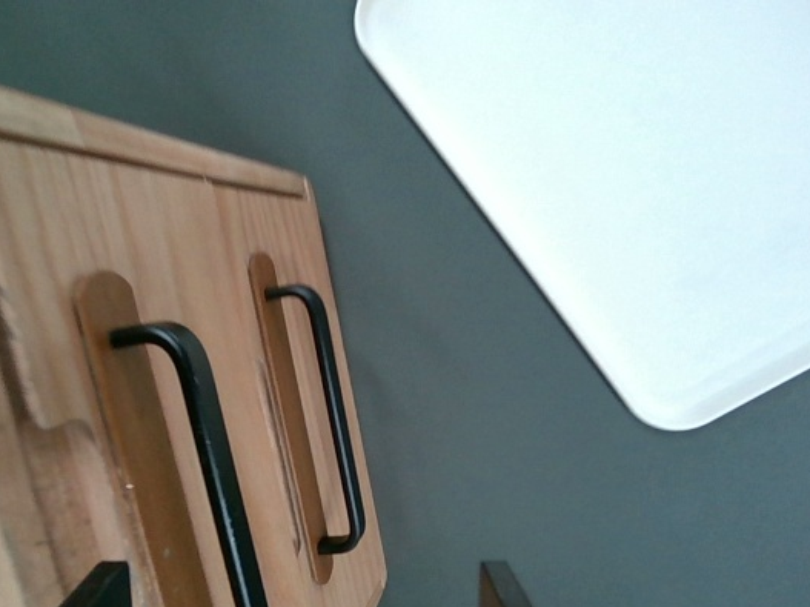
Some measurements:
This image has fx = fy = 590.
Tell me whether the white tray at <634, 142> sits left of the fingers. no
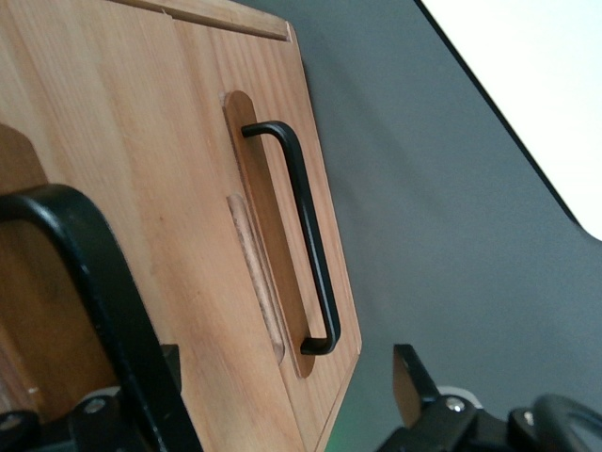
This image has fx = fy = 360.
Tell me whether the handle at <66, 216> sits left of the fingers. yes
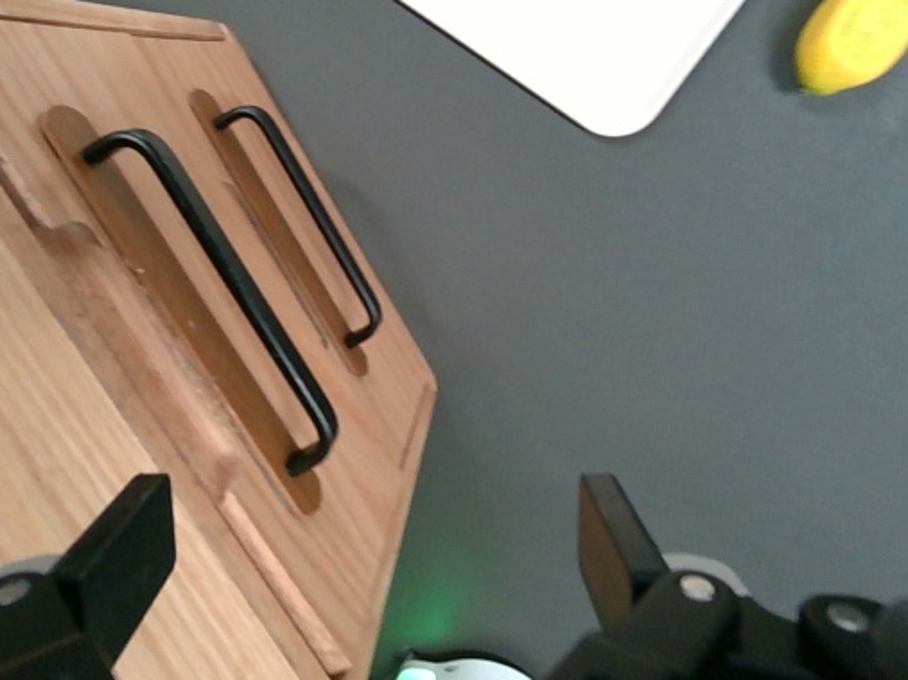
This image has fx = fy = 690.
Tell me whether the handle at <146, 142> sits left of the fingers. yes
